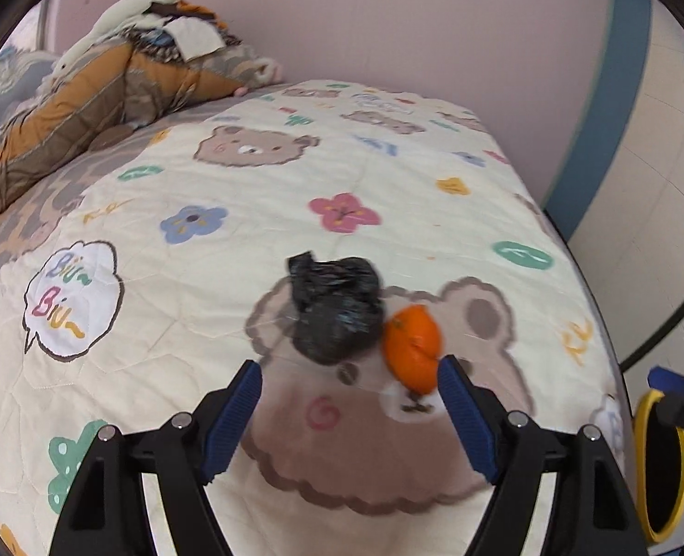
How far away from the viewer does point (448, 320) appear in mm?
223

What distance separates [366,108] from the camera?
81.2cm

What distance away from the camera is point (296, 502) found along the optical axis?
0.404 feet

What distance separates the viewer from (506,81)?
1023 millimetres

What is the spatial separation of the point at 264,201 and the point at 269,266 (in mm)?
119

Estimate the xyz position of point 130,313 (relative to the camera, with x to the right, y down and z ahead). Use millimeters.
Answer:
(-184, 29, 195)

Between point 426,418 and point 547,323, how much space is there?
6.62 inches

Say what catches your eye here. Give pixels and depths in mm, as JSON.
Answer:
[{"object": "crumpled black plastic bag", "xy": [336, 309], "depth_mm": 165}, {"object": "orange peel", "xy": [414, 347], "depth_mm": 173}, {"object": "bear-print bedspread", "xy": [210, 262], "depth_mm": 249}]

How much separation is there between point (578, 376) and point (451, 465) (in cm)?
16.0

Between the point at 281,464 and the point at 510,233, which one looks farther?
the point at 510,233

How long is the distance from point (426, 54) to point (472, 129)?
0.65m

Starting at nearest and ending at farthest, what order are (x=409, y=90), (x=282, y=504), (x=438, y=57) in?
(x=282, y=504) → (x=438, y=57) → (x=409, y=90)

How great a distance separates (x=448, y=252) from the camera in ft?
0.96

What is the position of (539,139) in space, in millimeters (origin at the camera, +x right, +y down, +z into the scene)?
(1102, -797, 1176)

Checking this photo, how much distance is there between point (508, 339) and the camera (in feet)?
0.70

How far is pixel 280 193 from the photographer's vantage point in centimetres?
34.8

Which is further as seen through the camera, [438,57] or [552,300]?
[438,57]

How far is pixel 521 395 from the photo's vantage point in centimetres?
17.6
